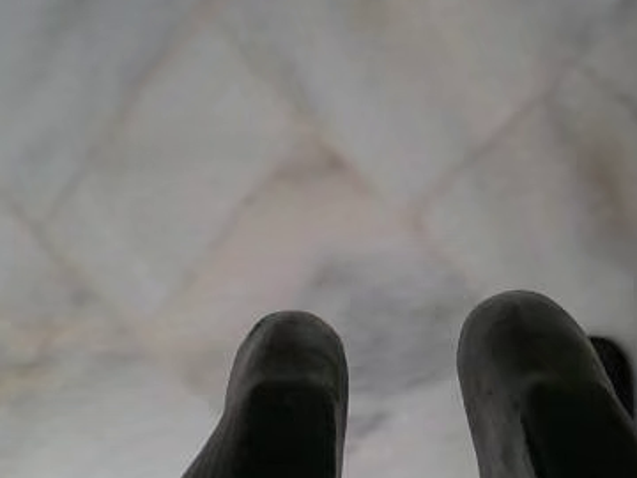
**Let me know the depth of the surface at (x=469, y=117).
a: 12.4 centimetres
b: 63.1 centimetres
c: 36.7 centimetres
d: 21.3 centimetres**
b: 63.1 centimetres

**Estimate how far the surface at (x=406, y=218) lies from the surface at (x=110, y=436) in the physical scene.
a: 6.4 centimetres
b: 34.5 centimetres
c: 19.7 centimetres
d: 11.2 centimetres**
b: 34.5 centimetres

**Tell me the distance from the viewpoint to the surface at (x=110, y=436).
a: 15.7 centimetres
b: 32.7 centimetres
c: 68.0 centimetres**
c: 68.0 centimetres

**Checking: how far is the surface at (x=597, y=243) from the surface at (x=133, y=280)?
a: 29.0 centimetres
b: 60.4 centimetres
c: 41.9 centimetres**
c: 41.9 centimetres

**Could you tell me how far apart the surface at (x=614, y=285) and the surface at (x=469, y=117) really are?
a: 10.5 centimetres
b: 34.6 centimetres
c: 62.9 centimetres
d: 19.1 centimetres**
d: 19.1 centimetres

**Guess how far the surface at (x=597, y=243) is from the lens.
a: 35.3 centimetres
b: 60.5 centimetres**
b: 60.5 centimetres

